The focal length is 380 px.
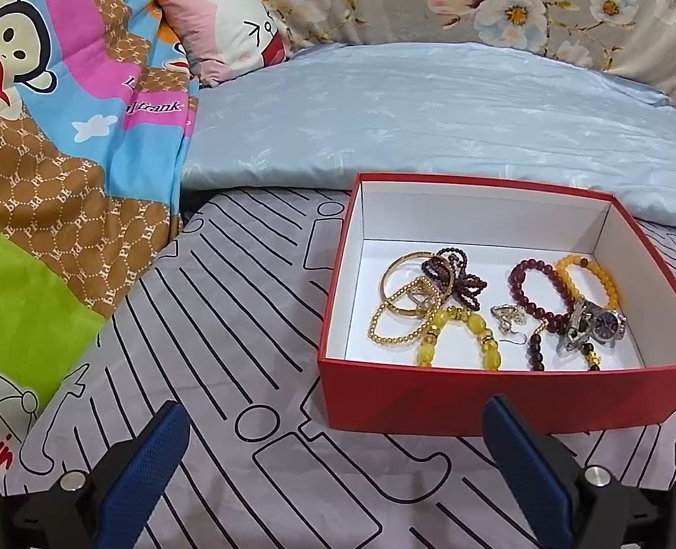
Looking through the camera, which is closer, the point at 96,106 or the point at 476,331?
the point at 476,331

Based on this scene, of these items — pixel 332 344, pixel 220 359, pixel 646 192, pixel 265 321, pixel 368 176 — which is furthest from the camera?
pixel 646 192

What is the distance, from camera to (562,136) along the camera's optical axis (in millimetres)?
444

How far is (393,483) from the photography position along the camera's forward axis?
170mm

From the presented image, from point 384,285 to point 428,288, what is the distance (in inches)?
1.33

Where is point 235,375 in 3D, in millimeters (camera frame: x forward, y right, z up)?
(227, -65, -64)

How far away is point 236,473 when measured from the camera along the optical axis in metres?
0.177

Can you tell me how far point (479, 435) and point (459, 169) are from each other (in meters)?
0.264

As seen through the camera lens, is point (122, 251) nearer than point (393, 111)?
Yes

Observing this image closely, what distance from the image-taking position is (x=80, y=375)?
0.732 ft

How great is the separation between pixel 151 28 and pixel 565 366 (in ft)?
2.877

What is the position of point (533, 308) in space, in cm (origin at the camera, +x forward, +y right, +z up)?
(24.6, 14.2, -2.3)

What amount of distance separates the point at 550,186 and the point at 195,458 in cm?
32.3

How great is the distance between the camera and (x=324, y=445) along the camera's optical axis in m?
0.190

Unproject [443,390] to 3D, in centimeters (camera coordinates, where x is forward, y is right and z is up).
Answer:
(15.5, 4.7, -5.1)

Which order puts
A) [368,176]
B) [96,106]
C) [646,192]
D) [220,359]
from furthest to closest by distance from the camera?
[96,106], [646,192], [368,176], [220,359]

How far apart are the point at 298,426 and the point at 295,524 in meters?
0.058

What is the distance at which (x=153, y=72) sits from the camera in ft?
1.889

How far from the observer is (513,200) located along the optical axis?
11.08 inches

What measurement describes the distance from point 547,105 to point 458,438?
636 millimetres

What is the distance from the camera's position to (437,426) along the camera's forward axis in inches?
7.08

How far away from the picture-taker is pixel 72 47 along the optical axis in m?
0.373
